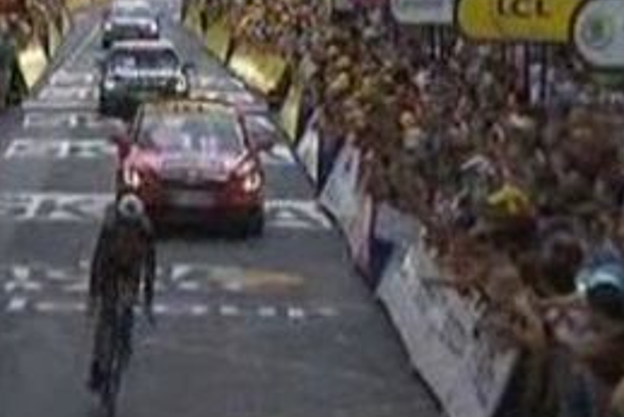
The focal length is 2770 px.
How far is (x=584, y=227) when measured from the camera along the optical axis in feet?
57.5

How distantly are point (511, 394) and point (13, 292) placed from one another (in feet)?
33.4

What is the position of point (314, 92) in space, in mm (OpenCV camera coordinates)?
(33, -1552, 37282)

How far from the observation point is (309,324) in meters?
22.5

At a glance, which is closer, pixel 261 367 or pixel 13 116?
pixel 261 367

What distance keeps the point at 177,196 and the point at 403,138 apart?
333 centimetres

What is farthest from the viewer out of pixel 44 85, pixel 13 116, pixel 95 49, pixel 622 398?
pixel 95 49

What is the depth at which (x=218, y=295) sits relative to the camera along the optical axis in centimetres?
2431

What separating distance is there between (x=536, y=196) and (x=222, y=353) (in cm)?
306

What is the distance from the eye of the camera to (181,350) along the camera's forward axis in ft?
68.9

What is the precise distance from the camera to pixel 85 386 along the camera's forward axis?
1938cm

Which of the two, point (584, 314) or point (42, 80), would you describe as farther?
point (42, 80)

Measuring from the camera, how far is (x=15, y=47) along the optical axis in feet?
169

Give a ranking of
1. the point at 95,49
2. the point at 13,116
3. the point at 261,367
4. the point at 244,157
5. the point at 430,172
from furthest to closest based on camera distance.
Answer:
the point at 95,49 > the point at 13,116 > the point at 244,157 > the point at 430,172 > the point at 261,367

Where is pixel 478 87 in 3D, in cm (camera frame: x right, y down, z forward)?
(179, -130, 3011)

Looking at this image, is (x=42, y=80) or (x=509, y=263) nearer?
(x=509, y=263)

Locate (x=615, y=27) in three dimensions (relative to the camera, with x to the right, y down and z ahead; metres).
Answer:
(1.60, -0.95, 14.69)

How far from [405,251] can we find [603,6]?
7.82 m

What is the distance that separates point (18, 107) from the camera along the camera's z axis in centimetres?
4932

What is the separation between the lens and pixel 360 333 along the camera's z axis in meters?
21.9

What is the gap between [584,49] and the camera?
14789mm

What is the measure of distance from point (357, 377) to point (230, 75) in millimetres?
39839

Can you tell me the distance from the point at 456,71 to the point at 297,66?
38.2 ft
